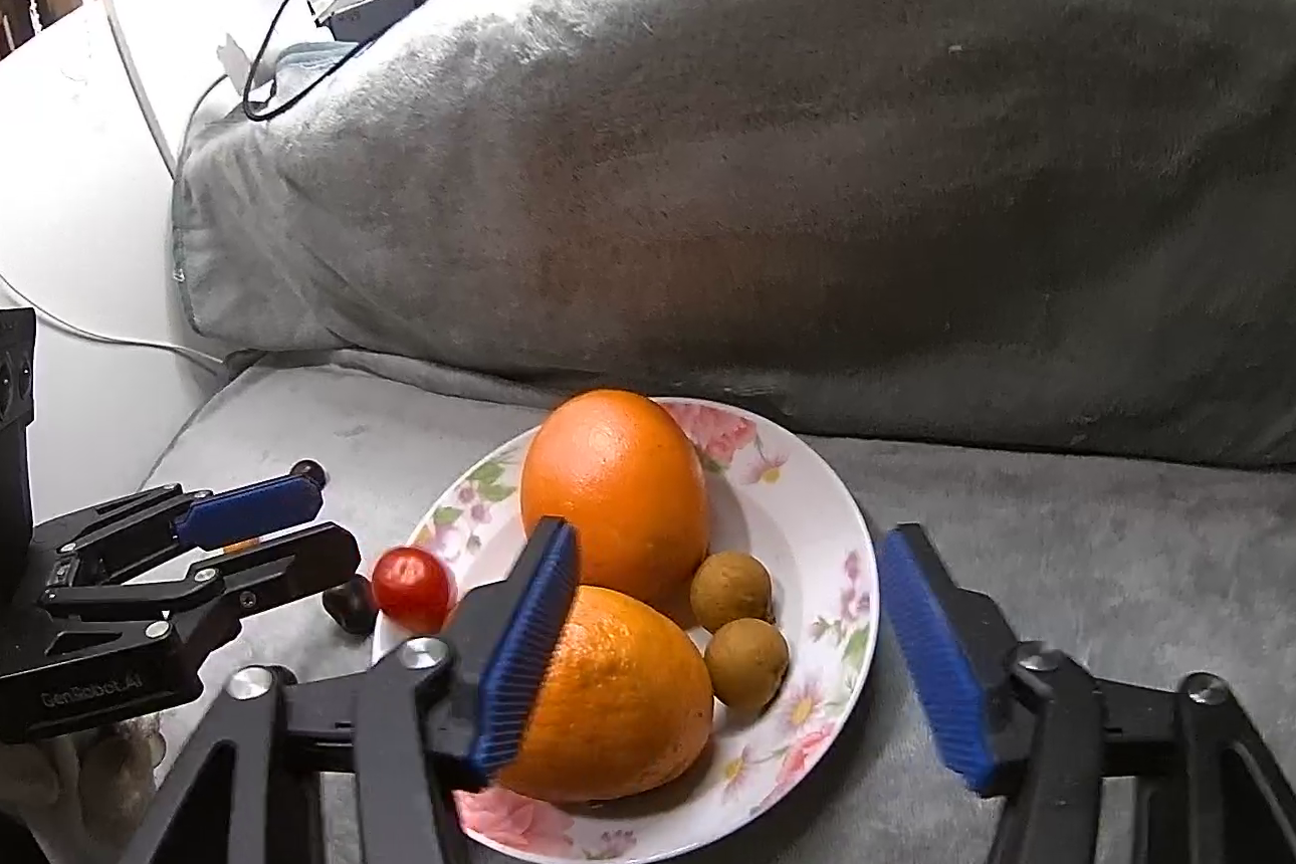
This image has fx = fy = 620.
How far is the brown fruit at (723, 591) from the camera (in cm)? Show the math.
Real size ≈ 2.6 cm
Endpoints: (690, 598), (771, 581)
Size in pixels = √((771 - 690)² + (598 - 581)²) = 83 px
Distance from the camera = focal length × real size / size in pixels = 620 × 2.6 / 83 = 19.4 cm
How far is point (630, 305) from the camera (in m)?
0.24
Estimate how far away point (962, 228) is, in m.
0.18
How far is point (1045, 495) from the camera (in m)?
0.21
